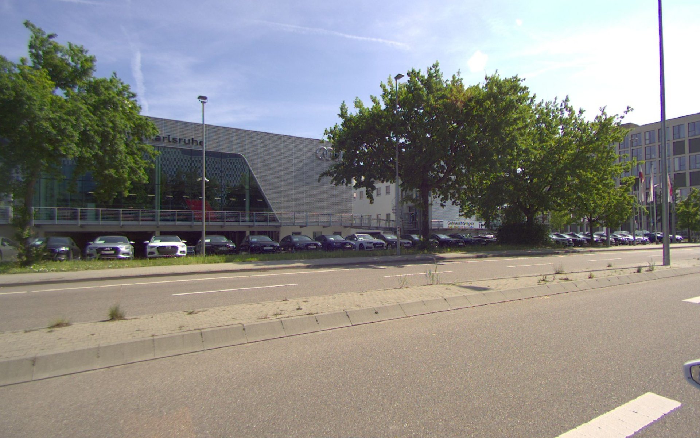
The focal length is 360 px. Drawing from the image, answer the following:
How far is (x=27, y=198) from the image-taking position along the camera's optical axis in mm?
14072

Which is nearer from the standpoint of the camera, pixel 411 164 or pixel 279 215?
pixel 411 164

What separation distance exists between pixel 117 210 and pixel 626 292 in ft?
110

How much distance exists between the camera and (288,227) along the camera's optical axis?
3872 centimetres

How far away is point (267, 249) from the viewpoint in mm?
19543

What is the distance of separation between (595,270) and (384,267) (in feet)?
21.5

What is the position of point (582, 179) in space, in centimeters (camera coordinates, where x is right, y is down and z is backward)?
(1678, -297, -2619)

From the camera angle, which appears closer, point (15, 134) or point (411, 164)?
point (15, 134)

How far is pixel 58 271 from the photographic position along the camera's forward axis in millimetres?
12551

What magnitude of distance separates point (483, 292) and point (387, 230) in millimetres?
45926

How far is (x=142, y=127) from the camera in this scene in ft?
53.1

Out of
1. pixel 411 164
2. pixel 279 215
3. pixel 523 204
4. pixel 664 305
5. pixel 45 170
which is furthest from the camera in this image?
pixel 279 215

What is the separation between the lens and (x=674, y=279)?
9.30 m

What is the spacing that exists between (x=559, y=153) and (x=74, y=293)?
31.5 m

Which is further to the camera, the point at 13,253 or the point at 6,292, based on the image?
the point at 13,253

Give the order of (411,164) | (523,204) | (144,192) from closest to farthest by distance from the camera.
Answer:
(411,164), (523,204), (144,192)

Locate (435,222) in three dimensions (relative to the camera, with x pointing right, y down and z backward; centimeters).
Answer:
(1126, 5, -4870)

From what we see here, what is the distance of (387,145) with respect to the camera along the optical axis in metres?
24.3

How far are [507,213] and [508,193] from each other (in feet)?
18.9

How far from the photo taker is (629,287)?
830cm

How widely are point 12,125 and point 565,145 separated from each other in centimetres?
3193

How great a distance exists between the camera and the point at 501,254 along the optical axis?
20940 millimetres

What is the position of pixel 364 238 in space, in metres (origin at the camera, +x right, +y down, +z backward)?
(0.79, 1.11, -24.92)
